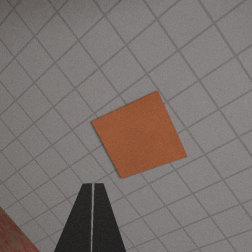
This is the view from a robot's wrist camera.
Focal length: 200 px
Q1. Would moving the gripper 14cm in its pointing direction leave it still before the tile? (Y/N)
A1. Y

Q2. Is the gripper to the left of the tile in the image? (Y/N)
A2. Y

